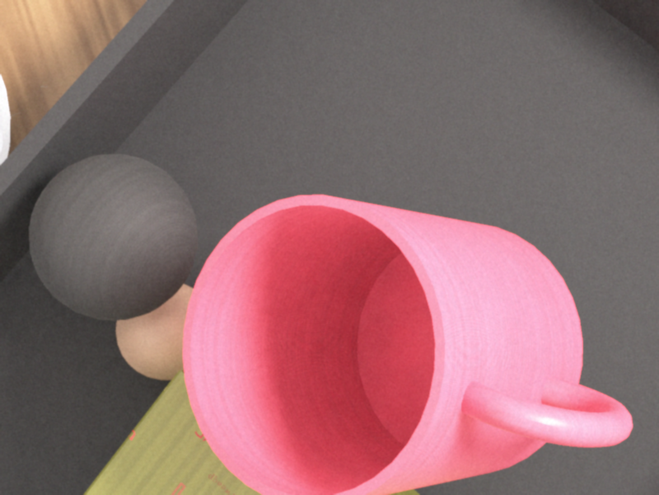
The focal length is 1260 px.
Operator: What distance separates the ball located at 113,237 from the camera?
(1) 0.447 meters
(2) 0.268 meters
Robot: 1
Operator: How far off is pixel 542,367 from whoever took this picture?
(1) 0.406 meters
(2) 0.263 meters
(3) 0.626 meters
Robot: 1
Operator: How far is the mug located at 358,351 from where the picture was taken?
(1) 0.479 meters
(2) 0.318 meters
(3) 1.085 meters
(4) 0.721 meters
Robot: 1
